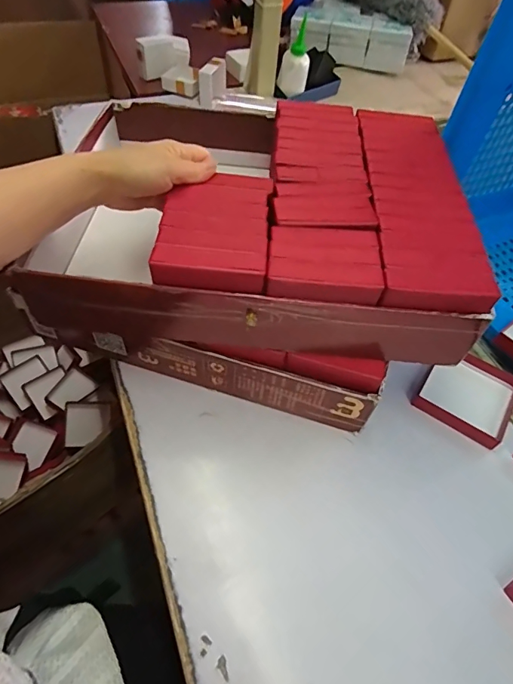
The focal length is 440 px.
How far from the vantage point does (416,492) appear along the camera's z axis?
1.474 feet

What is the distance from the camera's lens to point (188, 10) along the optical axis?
1184 mm

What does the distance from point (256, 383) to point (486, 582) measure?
269 mm

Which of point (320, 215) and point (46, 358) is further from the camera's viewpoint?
point (46, 358)

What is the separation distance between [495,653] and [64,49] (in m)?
1.599

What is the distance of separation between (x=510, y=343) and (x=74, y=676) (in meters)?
0.544

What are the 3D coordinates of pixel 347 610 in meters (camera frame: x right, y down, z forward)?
(0.082, 0.243, 0.407)

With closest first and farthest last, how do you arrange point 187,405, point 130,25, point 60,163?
point 60,163 < point 187,405 < point 130,25

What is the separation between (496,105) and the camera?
49.4 cm

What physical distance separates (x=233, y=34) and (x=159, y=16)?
339 millimetres

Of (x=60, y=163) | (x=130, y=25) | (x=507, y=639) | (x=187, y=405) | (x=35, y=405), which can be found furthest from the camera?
(x=130, y=25)

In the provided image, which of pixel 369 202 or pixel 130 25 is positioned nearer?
pixel 369 202

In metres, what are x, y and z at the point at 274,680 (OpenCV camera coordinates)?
(0.014, 0.255, 0.341)

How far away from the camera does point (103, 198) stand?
1.179 ft

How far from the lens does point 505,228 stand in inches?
26.01

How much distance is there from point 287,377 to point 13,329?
866 mm

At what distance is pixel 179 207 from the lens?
0.376 m

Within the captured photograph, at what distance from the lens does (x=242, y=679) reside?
0.340 m

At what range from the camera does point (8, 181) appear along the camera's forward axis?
0.306 meters

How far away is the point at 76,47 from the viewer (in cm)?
124.0

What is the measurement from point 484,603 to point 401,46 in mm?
1061

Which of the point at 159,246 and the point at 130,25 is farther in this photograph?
the point at 130,25

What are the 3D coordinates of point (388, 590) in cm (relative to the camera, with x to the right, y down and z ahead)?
(12.1, 22.7, 41.1)
